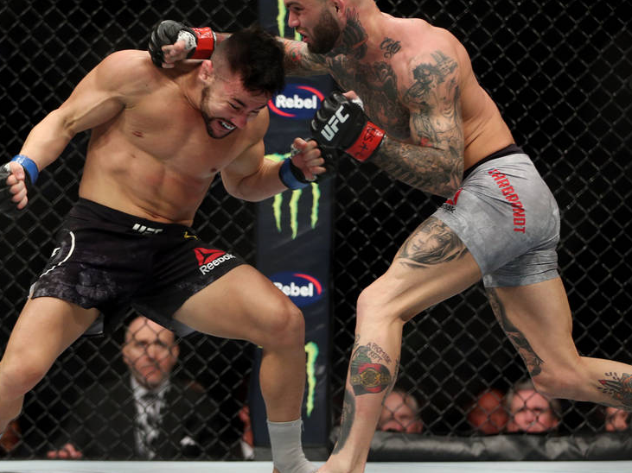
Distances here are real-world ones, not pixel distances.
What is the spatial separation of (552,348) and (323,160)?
0.64 metres

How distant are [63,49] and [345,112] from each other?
315 cm

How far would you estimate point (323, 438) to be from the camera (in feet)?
19.1

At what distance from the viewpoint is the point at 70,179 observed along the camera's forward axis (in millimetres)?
7393

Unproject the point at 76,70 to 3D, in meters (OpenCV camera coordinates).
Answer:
(-0.86, -0.59, 7.14)

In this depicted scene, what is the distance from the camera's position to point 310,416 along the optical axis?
19.2 feet

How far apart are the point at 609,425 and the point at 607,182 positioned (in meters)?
1.14

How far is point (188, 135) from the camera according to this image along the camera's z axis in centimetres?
438

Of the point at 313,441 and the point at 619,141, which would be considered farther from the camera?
the point at 619,141

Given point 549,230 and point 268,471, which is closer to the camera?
point 549,230

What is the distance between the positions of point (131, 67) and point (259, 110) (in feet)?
1.02

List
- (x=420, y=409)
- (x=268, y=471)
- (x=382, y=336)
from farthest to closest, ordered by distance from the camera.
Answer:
1. (x=420, y=409)
2. (x=268, y=471)
3. (x=382, y=336)

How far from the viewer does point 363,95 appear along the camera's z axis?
14.0ft

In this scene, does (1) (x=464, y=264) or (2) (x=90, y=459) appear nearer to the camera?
(1) (x=464, y=264)

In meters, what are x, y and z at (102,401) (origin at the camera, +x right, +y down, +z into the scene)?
(-0.68, 0.52, 6.34)

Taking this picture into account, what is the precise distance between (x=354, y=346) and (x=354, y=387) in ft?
0.42

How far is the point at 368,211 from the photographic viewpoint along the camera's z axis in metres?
6.78

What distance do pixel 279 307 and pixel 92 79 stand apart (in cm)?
65

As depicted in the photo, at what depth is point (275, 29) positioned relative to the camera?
5938 mm

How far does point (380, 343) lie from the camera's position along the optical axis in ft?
12.4

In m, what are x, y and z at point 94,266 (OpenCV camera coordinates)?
(-0.48, 0.06, 4.31)

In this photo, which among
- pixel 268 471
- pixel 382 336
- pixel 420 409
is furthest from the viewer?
pixel 420 409

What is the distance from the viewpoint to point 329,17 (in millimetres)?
4073
